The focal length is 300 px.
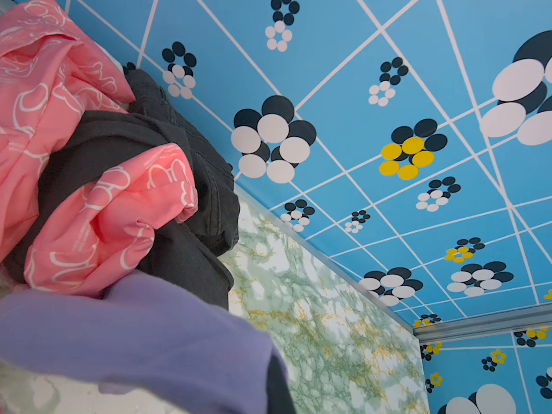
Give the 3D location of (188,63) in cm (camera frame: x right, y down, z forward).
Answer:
(-13.9, -21.0, 45.4)

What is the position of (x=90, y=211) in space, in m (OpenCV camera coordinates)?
(-0.122, 0.002, 0.187)

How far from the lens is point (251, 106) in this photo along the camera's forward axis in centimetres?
49.5

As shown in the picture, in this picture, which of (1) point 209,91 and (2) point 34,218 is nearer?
(2) point 34,218

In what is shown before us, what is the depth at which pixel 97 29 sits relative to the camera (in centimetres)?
43.2

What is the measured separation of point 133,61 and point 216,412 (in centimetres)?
51.9

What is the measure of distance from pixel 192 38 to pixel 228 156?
202 mm

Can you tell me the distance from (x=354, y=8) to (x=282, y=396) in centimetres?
42.4

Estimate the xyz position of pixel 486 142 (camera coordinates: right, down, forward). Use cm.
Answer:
(32.7, -9.4, 49.1)

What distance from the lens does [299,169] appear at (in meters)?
0.574

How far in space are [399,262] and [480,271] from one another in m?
0.173

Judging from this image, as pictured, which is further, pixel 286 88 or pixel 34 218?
pixel 286 88

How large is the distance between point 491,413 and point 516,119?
0.652 meters

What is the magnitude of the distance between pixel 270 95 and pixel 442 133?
0.277 m

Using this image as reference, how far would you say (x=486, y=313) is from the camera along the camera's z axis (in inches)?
32.32

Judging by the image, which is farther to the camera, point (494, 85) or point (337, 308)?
point (337, 308)

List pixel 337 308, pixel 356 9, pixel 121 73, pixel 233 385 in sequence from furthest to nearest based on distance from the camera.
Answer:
pixel 337 308
pixel 356 9
pixel 121 73
pixel 233 385

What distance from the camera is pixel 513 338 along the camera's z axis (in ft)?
2.574

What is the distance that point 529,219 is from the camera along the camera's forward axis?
58.8 cm

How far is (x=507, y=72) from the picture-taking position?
1.364 feet

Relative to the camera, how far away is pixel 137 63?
46.2 centimetres

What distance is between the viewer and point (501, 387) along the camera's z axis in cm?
75.1

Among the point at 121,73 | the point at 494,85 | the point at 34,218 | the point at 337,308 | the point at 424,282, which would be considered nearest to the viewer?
the point at 34,218
